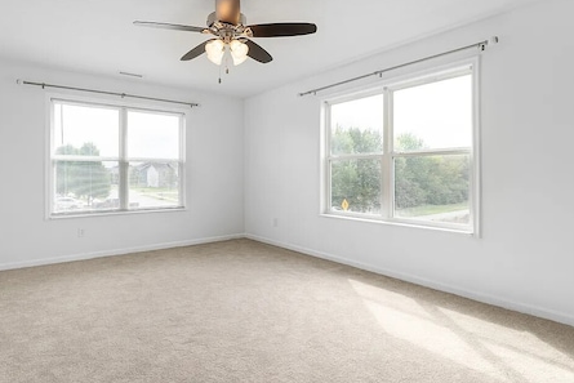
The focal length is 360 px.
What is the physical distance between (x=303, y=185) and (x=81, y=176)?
3.01m

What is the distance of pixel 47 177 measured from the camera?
4236 mm

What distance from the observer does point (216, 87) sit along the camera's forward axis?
532cm

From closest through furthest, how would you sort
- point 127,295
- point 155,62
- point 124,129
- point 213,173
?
point 127,295 → point 155,62 → point 124,129 → point 213,173

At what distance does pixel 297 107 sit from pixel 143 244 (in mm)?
2974

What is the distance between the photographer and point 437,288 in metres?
3.65

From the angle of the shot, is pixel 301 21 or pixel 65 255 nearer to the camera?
pixel 301 21

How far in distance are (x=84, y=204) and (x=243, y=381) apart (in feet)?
12.3

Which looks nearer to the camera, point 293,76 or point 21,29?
point 21,29

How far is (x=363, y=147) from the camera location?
441 centimetres

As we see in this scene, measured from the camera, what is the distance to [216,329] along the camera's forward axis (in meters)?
2.62

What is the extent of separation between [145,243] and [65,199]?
1.23 metres

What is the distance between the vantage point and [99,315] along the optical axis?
280 centimetres

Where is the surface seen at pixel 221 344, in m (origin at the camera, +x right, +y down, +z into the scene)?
(-0.44, 1.01, 2.39)

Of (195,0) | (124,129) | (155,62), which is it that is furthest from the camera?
(124,129)

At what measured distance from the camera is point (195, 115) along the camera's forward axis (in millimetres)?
5549

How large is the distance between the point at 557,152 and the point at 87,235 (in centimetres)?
507

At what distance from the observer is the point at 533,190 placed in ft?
9.92

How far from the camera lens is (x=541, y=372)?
7.26ft

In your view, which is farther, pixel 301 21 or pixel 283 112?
pixel 283 112

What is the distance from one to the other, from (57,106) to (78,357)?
3.47m

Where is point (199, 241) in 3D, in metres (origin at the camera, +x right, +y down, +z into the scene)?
(-1.42, 0.79, 5.67)

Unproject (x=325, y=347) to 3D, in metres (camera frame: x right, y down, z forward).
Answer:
(0.24, 1.01, 2.41)
